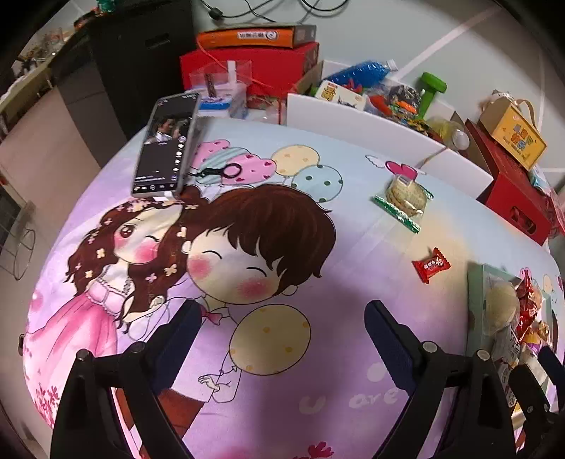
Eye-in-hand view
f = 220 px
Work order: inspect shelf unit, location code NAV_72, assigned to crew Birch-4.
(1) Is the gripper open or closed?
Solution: It is open.
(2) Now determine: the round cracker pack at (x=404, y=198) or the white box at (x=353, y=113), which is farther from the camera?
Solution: The white box is further.
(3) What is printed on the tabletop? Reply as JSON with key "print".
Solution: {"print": "cartoon children"}
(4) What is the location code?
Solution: The location code is NAV_72.
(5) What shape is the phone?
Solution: The phone is a rectangle with rounded corners.
